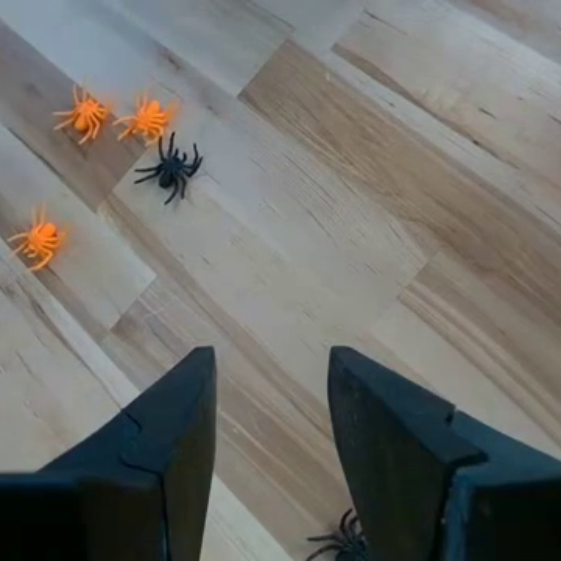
Gripper yanks the small orange plastic spider near column 42, row 239 sideways, camera view: which way does it go, right or left?
right
Stitching this image onto the left end of a panorama, would the black spider near column 175, row 170 sit nearer the stitch line than the far edge?
no
Horizontally in the camera view, the space between the small orange plastic spider near column 42, row 239 and the black spider near column 175, row 170 lies on which side of the small orange plastic spider near column 42, row 239, left or right?
right
